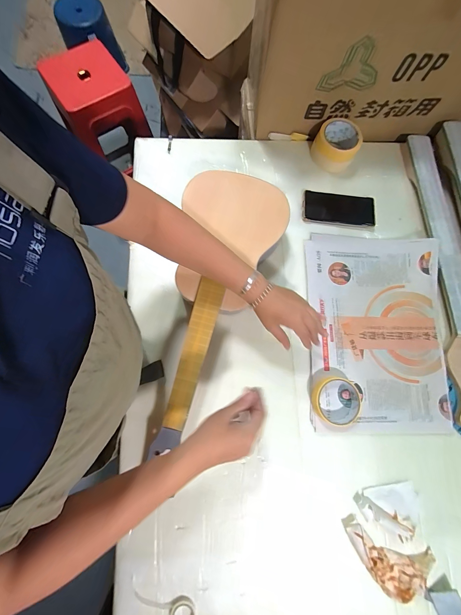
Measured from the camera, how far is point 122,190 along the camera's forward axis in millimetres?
279

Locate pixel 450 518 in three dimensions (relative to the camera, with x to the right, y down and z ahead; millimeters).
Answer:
(408, 391, 469)

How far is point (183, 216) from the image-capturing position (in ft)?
1.180

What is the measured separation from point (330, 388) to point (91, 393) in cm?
43.0

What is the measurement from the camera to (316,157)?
0.581 meters

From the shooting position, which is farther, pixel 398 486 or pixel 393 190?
pixel 393 190

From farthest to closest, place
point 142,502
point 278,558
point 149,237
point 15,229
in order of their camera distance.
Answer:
point 278,558, point 149,237, point 142,502, point 15,229

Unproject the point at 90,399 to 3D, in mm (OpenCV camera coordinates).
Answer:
(-114, 74, 205)

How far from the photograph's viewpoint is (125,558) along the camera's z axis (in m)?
0.415

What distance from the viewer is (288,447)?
1.536 ft

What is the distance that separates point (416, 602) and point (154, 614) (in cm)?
43.7

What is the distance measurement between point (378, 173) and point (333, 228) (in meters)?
0.183

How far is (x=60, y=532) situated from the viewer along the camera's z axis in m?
0.250

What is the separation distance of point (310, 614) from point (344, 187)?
0.803 m

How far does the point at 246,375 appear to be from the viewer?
490 millimetres

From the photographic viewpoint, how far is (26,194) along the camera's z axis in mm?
167

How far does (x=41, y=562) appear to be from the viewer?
0.775 ft

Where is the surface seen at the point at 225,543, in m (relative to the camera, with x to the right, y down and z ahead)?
(-0.008, 0.405, 0.435)

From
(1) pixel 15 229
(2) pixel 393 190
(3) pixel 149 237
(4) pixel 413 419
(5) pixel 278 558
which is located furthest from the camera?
(2) pixel 393 190

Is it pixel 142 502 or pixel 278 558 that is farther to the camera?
pixel 278 558

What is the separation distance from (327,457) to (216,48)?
1043 mm

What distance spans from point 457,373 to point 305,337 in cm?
35.7
